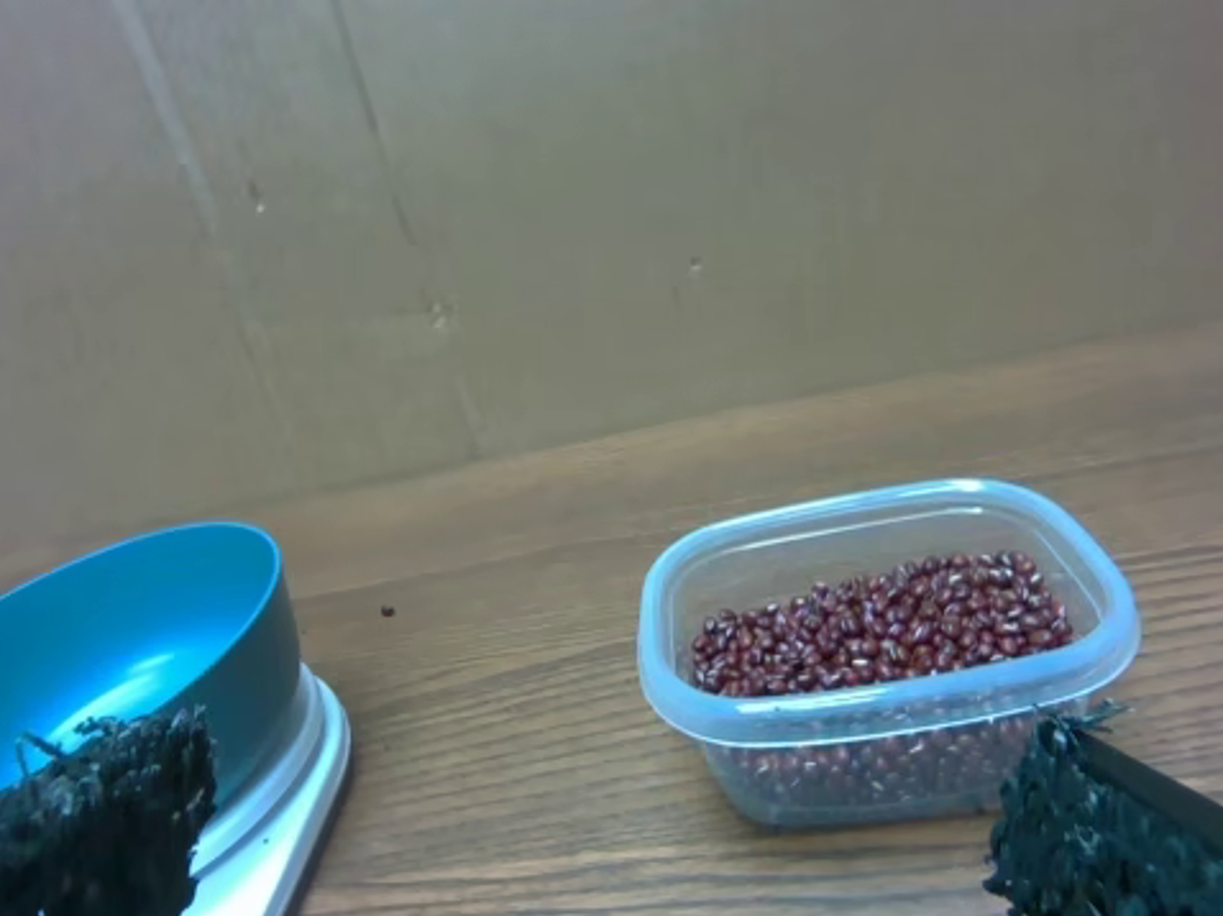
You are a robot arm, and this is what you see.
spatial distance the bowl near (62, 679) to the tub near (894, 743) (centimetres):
35.8
